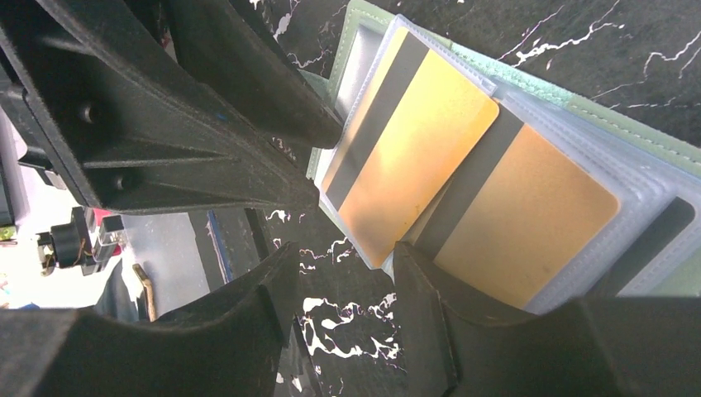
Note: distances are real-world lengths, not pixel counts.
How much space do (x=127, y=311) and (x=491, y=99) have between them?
108.4cm

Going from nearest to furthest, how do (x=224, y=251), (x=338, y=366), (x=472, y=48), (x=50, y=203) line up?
(x=472, y=48)
(x=338, y=366)
(x=224, y=251)
(x=50, y=203)

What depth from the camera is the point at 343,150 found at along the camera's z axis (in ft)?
0.55

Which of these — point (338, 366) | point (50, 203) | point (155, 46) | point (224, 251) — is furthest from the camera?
point (50, 203)

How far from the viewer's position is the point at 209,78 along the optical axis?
0.15 m

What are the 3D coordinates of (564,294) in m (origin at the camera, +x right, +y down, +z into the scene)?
(0.056, 0.024, 0.094)

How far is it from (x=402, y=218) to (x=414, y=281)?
40 millimetres

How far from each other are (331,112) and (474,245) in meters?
0.09

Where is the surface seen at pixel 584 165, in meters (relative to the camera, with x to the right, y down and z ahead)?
(0.058, -0.009, 0.088)

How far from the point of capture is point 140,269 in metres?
0.60

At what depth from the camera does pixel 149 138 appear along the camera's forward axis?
12.4cm

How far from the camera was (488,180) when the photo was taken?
0.11 metres

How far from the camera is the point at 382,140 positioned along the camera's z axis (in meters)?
0.15

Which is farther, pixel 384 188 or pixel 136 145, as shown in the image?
pixel 384 188

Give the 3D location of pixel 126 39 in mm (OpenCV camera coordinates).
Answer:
(-61, -44, 96)

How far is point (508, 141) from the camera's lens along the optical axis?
0.344 feet

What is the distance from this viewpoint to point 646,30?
0.311ft

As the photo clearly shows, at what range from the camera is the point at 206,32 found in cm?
13.7

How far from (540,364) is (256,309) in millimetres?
66

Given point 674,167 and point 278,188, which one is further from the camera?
point 278,188

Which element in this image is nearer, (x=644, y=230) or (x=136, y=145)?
(x=644, y=230)

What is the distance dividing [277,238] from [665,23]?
224 millimetres

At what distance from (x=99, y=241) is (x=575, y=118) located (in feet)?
2.89
